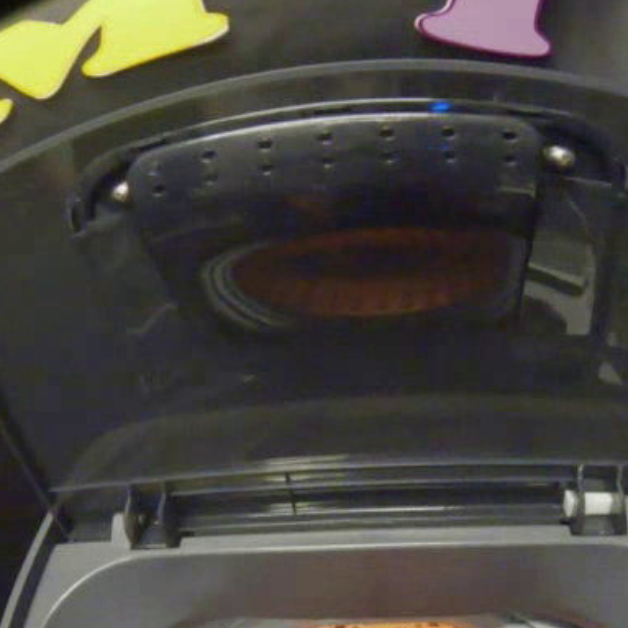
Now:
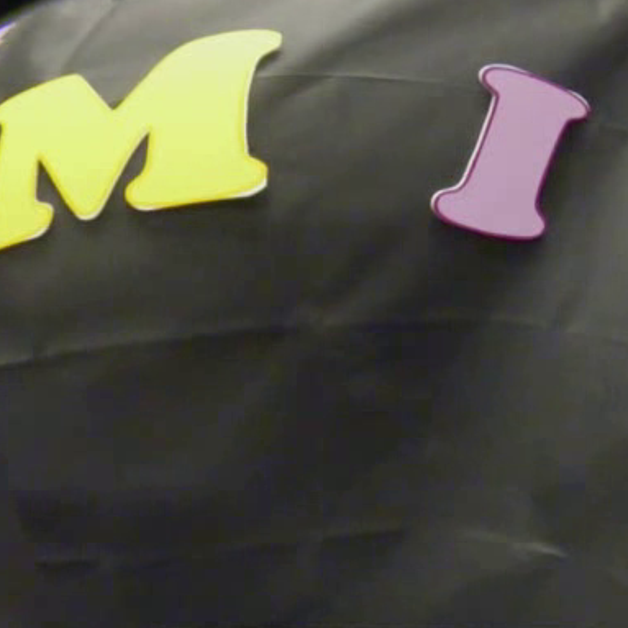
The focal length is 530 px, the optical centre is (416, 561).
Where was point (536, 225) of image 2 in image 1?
[540, 45]
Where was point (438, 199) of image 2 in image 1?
[423, 20]
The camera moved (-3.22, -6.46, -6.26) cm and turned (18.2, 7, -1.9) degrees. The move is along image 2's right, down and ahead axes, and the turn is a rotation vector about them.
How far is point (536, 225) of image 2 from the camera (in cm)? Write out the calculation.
Same point in image 1: (540, 45)
Lens distortion: too large to triangulate
Depth: about 46.6 cm
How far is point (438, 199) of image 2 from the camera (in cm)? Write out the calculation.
Same point in image 1: (423, 20)
Lens distortion: too large to triangulate
Depth: about 43.5 cm
